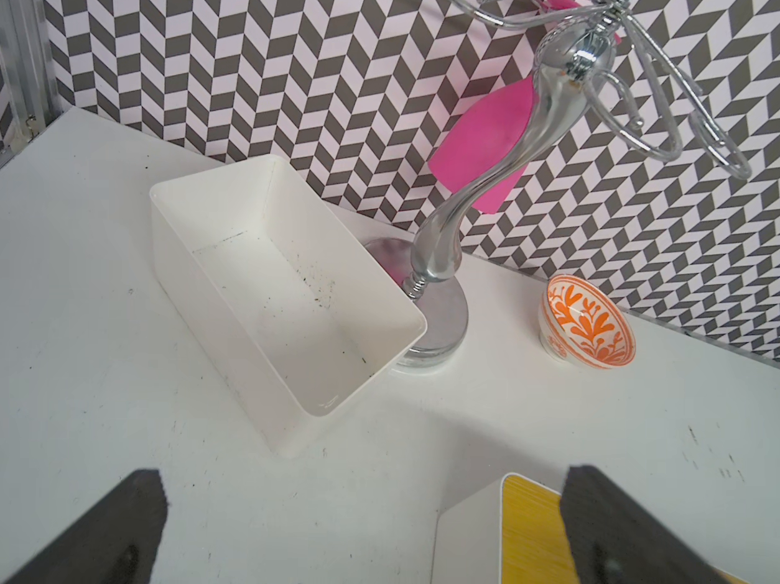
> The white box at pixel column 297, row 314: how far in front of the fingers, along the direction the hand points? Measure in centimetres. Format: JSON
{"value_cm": 28.3}
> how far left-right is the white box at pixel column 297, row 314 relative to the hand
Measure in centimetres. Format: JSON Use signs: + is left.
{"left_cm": 4.7}
